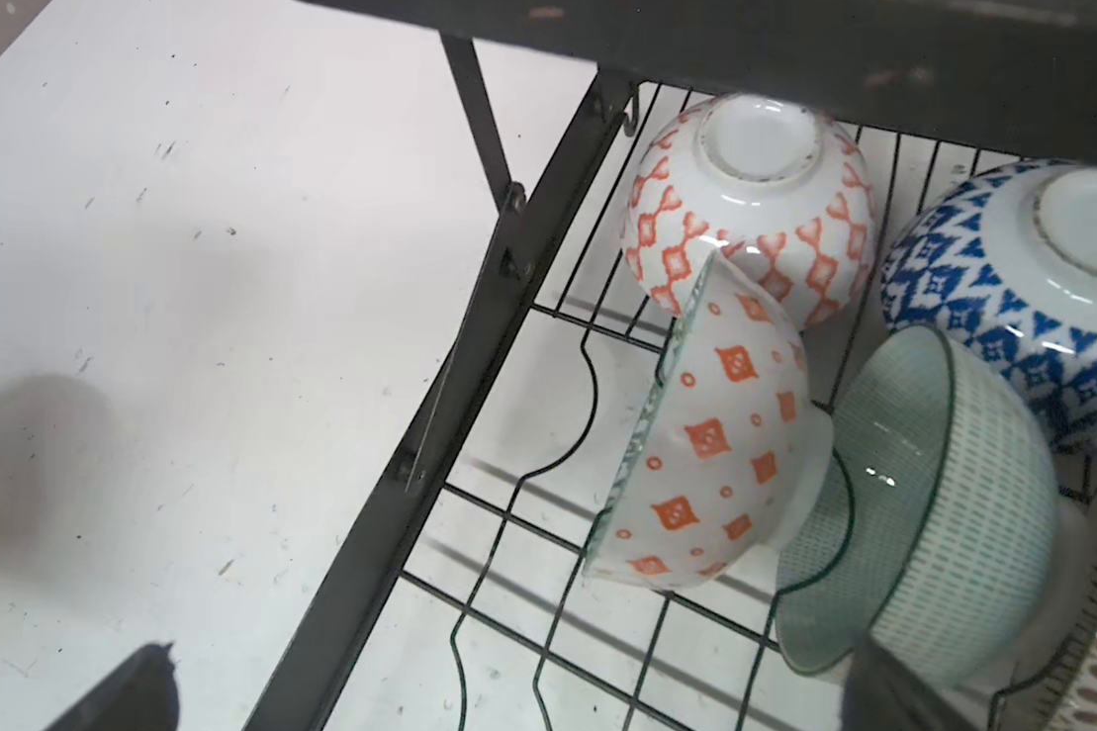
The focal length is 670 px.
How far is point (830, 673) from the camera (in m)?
0.227
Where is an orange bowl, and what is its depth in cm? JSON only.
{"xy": [748, 205], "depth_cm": 26.2}
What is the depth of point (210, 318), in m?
0.390
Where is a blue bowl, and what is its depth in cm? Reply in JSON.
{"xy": [1056, 287], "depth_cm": 22.6}
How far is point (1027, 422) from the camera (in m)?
0.181
